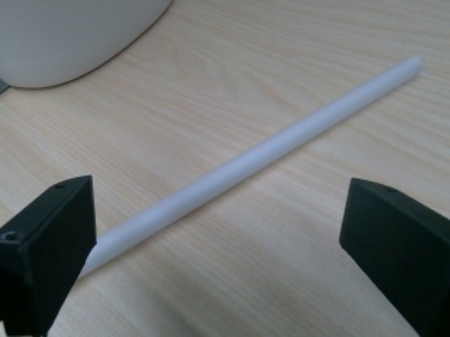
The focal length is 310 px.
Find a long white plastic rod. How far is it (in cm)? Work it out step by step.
Pixel: (191, 197)
Endpoints: (242, 154), (254, 173)
Size in the image = √((254 - 242)² + (173 - 154)²) = 22 px
True size ≈ 1.1 cm
Distance from the camera = focal length × true size / size in the image = 310 × 1.1 / 22 = 15.5 cm
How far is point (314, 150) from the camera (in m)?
0.159
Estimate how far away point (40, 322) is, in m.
0.061
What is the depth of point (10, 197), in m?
0.155
